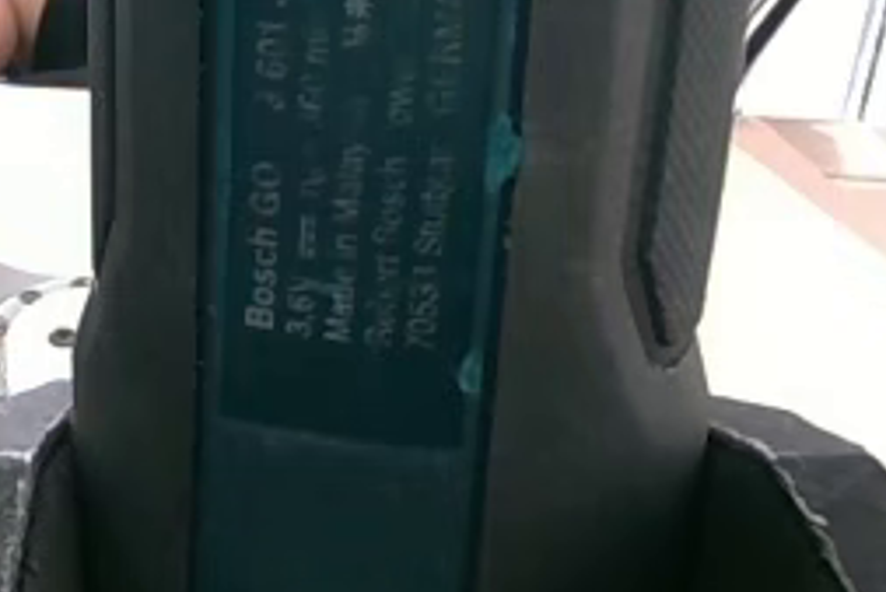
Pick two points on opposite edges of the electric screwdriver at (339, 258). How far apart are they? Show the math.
Physical size ≈ 3.1 cm
Opposite edges: (98, 254), (704, 265)
Size in pixels = sqrt((704 - 98)^2 + (265 - 254)^2) = 606 px
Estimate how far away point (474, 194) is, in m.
0.07
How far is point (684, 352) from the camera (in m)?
0.07
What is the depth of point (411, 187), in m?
0.07
